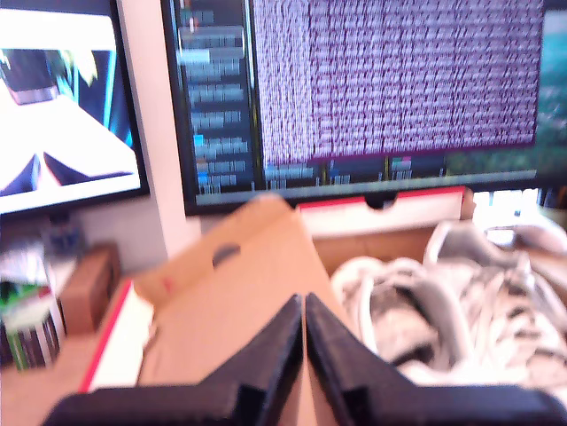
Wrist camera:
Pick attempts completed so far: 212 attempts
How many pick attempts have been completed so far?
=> 212 attempts
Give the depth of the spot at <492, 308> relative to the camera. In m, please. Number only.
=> 0.323
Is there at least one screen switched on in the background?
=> Yes, it is on.
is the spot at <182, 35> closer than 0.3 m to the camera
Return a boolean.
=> False
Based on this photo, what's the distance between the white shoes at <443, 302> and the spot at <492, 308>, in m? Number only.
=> 0.040
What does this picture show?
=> A black gripper is in front of an open cardboard box and white shoes, with lit monitors behind them.
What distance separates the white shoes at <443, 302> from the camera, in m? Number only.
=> 0.320
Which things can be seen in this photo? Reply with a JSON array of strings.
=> ["white shoes", "cardboard box with red and white edges", "monitors", "brown block-shaped object", "black gripper fingers"]
